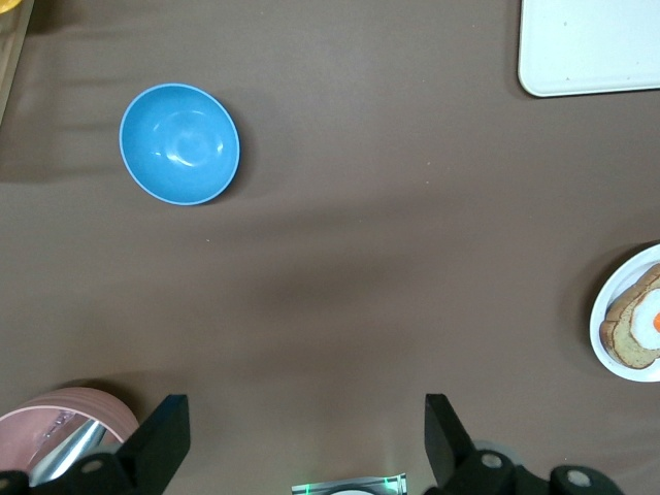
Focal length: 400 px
Q: Does the gap between the lens and the spot at (x=205, y=385) exceed 58 inches?
A: no
Q: Check which of the spot at (x=390, y=430) and the spot at (x=462, y=180) is farther from the camera.
A: the spot at (x=390, y=430)
Q: I want to know how far the spot at (x=528, y=450) is from the camera.
A: 26.2 inches
Q: does the camera sit more than 40 inches from the spot at (x=25, y=310)
A: no
Q: How far do you reckon the spot at (x=25, y=310) is from the spot at (x=528, y=450)?
A: 31.9 inches
Q: What's the camera's distance to the spot at (x=34, y=78)?
A: 18.8 inches
Q: Estimate the camera's range to the spot at (x=428, y=481).
A: 26.6 inches
